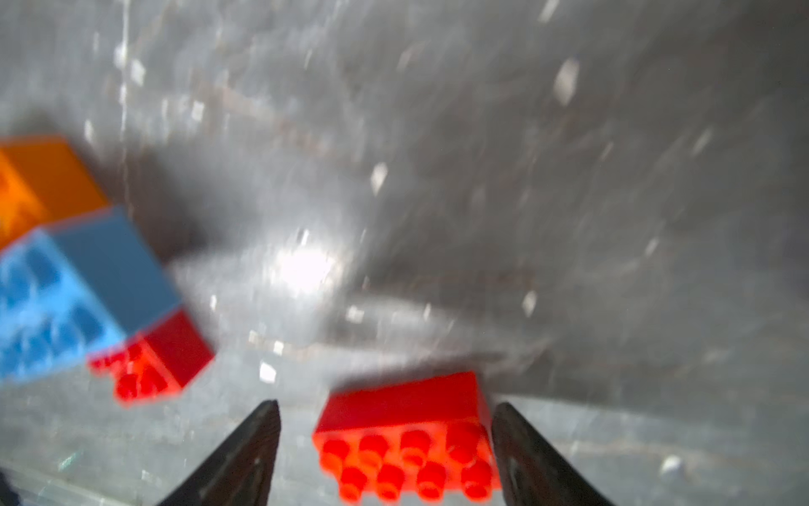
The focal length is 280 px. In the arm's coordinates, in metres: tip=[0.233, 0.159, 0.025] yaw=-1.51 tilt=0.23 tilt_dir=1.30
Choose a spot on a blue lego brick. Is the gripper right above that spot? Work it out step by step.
Blue lego brick: pixel (85, 287)
Where the gripper would land: (402, 374)
Gap right in the image ≈ -0.075 m
Gap up in the image ≈ 0.048 m
Image right, in the arm's axes = (cos(yaw), sin(yaw)) = (cos(-1.51), sin(-1.51)) = (0.061, -0.998)
Image up, in the arm's axes = (-sin(yaw), cos(yaw)) = (0.998, 0.061)
Move = gap right × image right + gap up × image up = -0.075 × (0.061, -0.998) + 0.048 × (0.998, 0.061) = (0.043, 0.078) m
Target = tip + move = (0.233, 0.159) + (0.043, 0.078) = (0.276, 0.237) m
Distance to move = √(0.043² + 0.078²) = 0.089 m
Lined up (within 0.02 m)? 0.089 ≥ 0.02, so no
